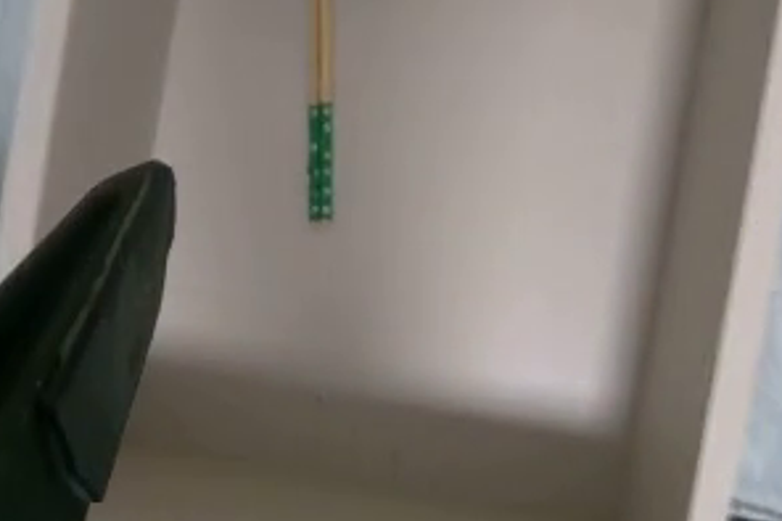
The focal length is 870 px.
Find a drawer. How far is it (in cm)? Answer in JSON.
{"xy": [426, 480], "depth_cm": 53.6}
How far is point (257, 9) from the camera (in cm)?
52.9
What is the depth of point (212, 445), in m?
0.528
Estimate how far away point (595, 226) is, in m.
0.537
